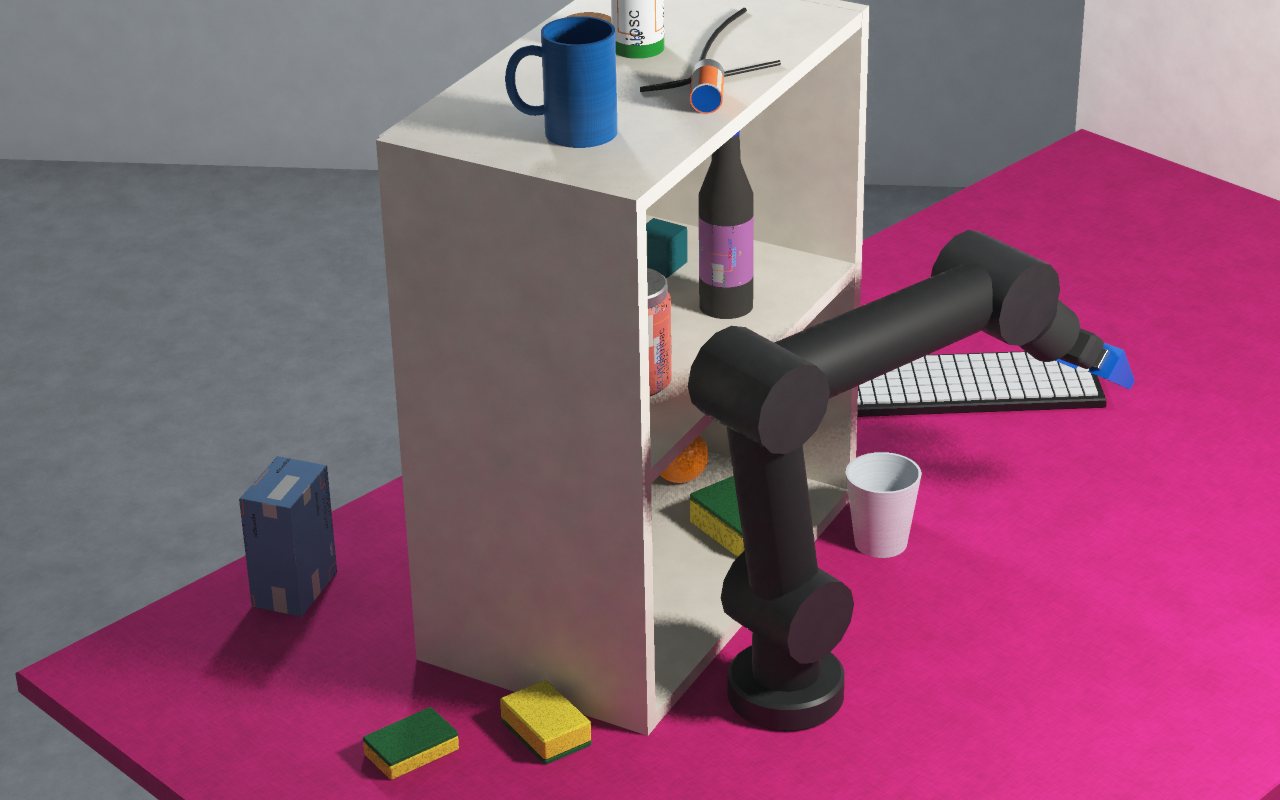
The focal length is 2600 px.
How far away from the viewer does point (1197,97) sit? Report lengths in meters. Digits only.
3.84
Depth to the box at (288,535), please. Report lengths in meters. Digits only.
2.90
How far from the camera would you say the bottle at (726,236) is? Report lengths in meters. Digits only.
2.81
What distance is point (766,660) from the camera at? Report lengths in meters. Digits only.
2.76
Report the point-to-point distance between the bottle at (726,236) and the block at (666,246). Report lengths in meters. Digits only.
0.13
